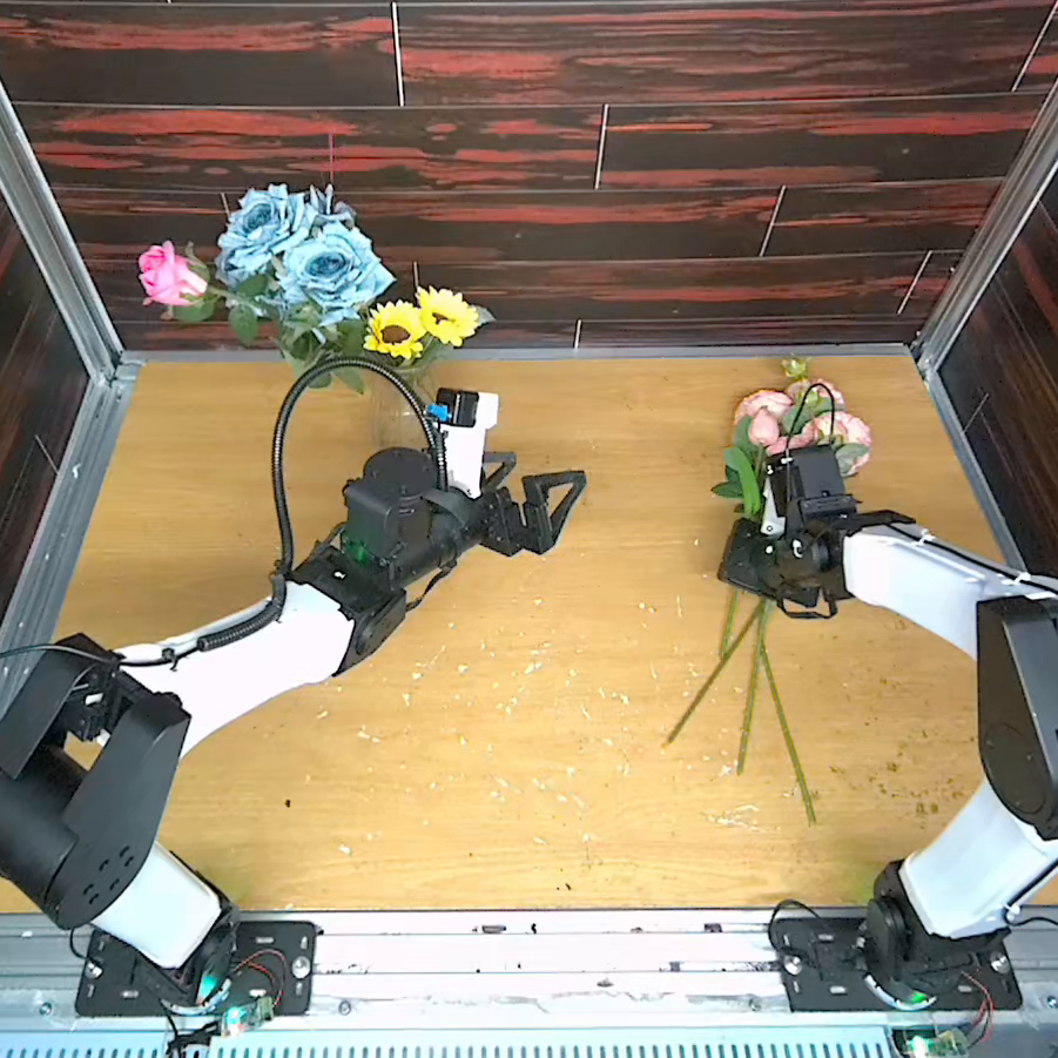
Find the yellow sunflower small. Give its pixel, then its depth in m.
(449, 315), 0.962 m
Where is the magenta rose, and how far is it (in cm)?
(168, 277), 74.4 cm
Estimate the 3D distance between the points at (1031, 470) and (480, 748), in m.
0.740
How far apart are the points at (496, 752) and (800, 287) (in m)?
0.738
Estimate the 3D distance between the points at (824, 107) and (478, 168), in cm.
39.0
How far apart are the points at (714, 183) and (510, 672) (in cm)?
61.9
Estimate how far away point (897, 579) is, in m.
0.631
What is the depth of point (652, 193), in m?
1.031
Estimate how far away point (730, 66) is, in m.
0.917
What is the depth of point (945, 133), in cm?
98.7
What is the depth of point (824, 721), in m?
0.897
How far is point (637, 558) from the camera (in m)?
1.026
